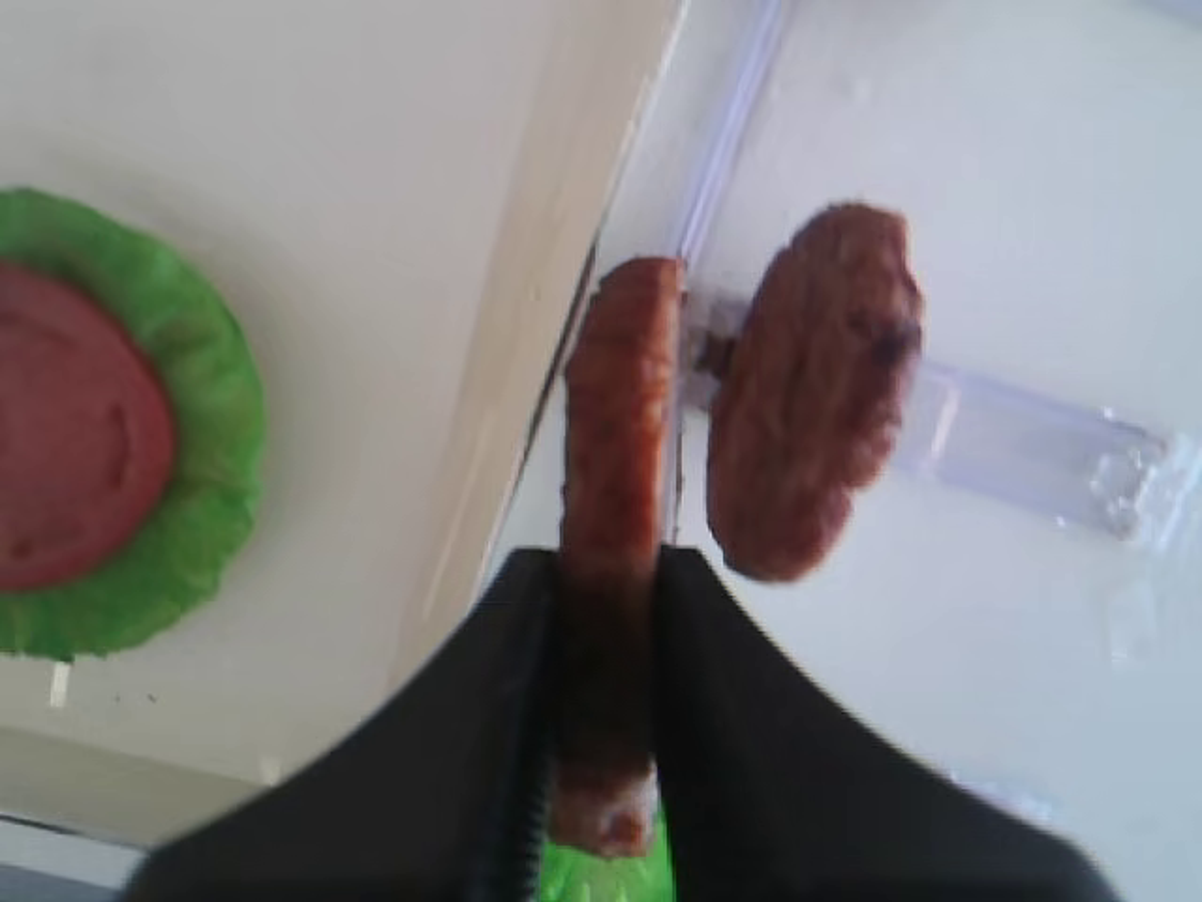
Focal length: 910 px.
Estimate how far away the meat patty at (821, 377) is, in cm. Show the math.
Physical size ≈ 8.1 cm
Edge pixels: (744, 574), (886, 212)
Apparent size = √((886 - 744)² + (574 - 212)²) = 389 px
Depth = focal length × physical size / apparent size = 910 × 8.1 / 389 = 18.9 cm
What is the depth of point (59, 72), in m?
0.233
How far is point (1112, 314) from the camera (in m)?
0.266
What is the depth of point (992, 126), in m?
0.254
